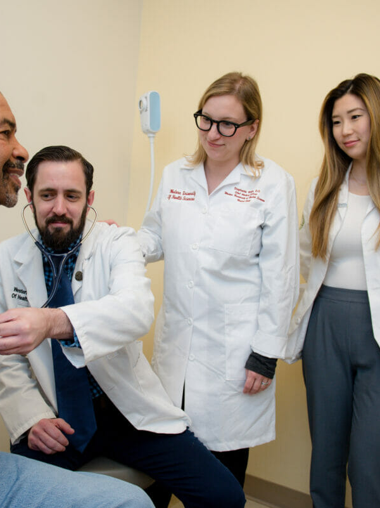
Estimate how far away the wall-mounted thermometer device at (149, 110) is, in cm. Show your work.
Edge pixels: (152, 91), (153, 134)
True size ≈ 21.1 cm
Size in the image = √((153 − 152)² + (134 − 91)²) = 43 px
Focal length ≈ 440 px
Depth = focal length × true size / size in the image = 440 × 21.1 / 43 = 215.9 cm
